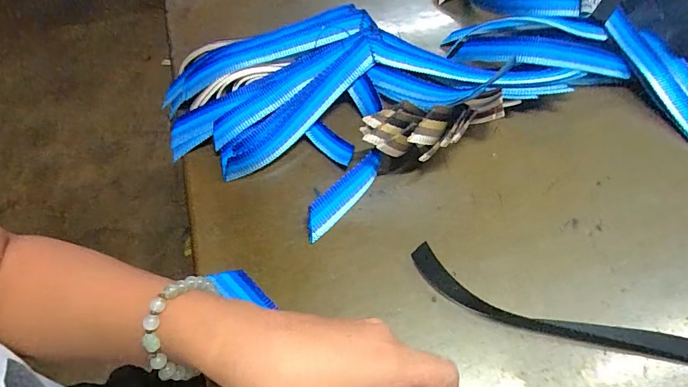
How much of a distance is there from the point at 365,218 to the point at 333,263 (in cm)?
4.6

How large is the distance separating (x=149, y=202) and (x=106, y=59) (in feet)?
0.727

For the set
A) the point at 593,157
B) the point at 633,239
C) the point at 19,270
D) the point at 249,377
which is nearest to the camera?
the point at 249,377

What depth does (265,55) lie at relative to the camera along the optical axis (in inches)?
15.28

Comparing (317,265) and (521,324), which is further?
(317,265)

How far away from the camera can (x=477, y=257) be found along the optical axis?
31.0 cm

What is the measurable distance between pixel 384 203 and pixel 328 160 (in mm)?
68

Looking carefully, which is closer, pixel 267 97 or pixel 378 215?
pixel 378 215

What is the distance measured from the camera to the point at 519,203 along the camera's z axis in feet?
1.083

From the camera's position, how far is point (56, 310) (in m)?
0.242

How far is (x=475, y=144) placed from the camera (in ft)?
1.178

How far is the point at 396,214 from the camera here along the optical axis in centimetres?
32.8

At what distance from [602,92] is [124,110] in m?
0.563

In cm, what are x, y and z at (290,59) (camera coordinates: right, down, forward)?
(-5.1, -12.8, 39.0)

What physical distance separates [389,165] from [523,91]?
0.472 feet

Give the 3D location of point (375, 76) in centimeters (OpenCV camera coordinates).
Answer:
(3.0, -11.1, 38.7)

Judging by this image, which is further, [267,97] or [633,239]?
[267,97]

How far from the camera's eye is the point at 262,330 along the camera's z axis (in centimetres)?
20.6

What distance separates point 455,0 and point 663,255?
1.187ft

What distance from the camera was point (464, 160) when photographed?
1.152ft

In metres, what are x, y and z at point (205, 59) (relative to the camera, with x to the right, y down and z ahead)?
(-0.136, -0.131, 0.398)

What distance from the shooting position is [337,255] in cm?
30.8

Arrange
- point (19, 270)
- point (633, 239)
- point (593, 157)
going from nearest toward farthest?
point (19, 270) → point (633, 239) → point (593, 157)
